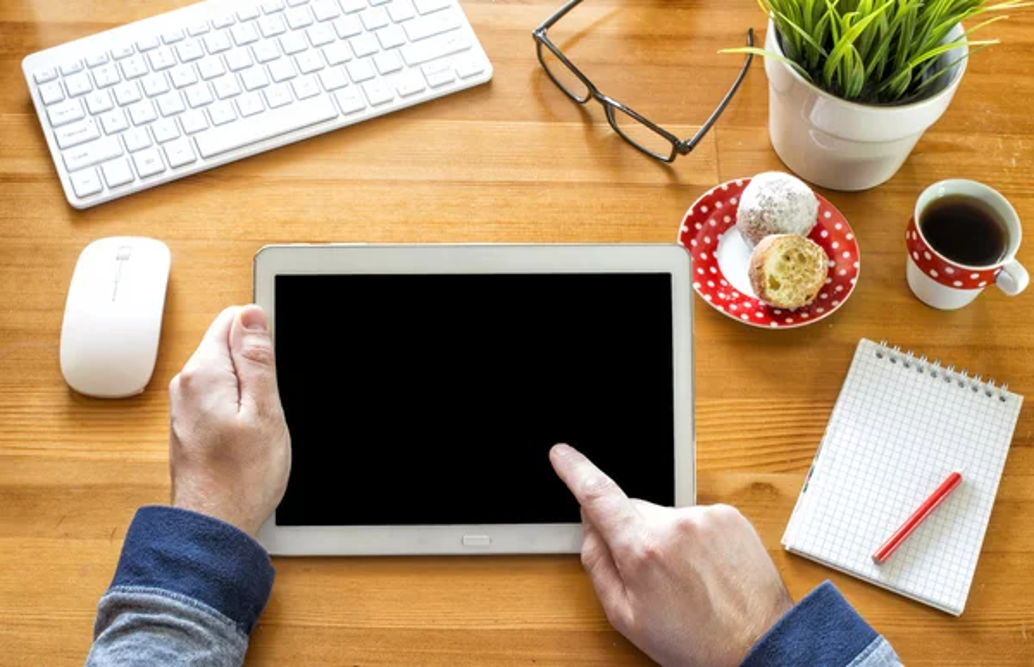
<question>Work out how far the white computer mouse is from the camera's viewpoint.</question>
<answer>About 38.8 inches from the camera.</answer>
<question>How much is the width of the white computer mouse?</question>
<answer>Probably around 2.3 inches.</answer>
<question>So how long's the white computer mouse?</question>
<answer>I'd guess 4.0 inches.</answer>
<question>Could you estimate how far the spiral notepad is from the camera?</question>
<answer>The spiral notepad sits about 38.8 inches away.</answer>
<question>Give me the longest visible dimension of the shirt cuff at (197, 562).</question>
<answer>That's around 3.5 inches.</answer>
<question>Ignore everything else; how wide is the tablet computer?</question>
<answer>Best guess: 9.6 inches.</answer>
